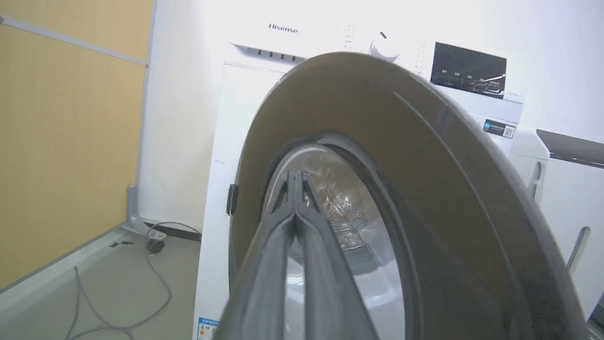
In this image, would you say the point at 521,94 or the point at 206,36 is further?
the point at 206,36

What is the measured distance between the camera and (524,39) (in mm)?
839

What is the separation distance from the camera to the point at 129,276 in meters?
0.826

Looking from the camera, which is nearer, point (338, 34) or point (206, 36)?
point (338, 34)

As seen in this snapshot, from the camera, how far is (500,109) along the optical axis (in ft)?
1.455

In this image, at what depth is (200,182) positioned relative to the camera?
1.057 meters

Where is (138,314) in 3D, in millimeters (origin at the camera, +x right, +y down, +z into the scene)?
(-493, 464, 682)

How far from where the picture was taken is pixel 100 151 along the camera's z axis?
2.719 feet

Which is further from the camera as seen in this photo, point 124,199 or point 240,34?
point 124,199

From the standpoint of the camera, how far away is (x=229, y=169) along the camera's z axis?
471 millimetres

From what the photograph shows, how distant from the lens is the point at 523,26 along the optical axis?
0.830 meters

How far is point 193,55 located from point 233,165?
2.422 feet

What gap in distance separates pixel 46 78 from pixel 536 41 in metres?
1.692

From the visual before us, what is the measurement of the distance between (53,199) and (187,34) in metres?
0.766

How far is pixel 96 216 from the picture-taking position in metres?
0.865

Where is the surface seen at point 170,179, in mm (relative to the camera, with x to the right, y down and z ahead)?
(-598, 73, 1061)

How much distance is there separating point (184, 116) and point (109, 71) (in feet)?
0.979
